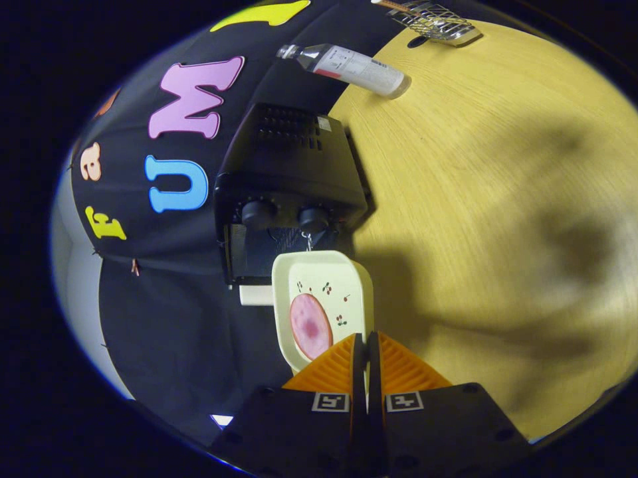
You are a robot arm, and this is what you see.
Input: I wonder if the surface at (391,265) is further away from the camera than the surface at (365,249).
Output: Nope
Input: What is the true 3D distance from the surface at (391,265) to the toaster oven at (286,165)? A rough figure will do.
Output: 183 millimetres
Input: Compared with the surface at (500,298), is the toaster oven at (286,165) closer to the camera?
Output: Nope
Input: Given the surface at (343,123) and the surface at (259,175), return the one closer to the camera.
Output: The surface at (259,175)
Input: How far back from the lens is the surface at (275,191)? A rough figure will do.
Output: 218 millimetres
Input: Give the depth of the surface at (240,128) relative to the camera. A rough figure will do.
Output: 256 millimetres
